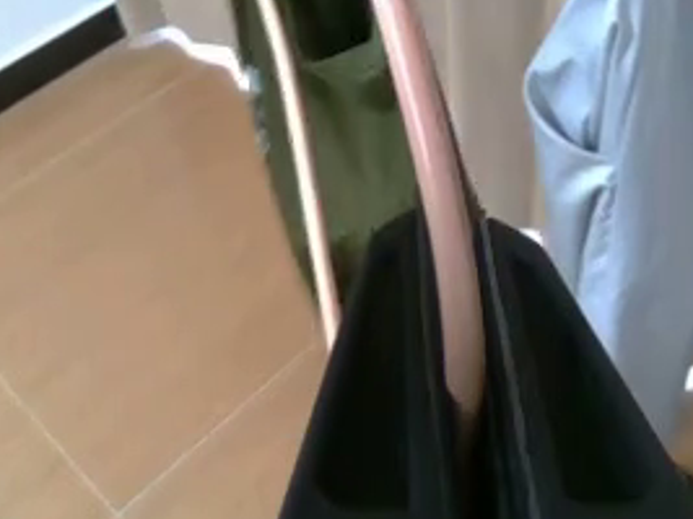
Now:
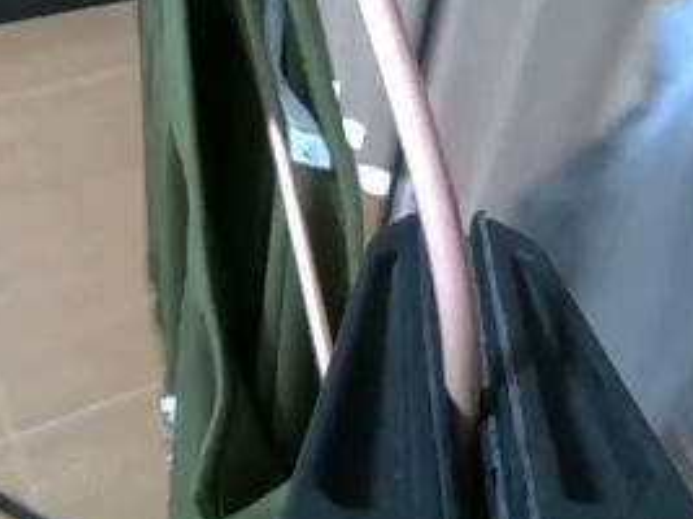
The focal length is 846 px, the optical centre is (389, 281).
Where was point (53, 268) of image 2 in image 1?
[89, 350]
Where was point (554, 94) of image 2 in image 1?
[497, 2]
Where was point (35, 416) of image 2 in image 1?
[128, 489]
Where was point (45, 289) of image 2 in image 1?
[89, 371]
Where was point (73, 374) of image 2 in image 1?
[148, 438]
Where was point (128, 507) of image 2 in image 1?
out of view
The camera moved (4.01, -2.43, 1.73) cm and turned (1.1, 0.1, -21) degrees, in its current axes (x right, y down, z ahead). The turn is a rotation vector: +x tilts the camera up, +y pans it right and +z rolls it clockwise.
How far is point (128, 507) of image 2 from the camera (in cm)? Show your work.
Match in image 1: out of view, so can't triangulate
Depth ~ 117.3 cm
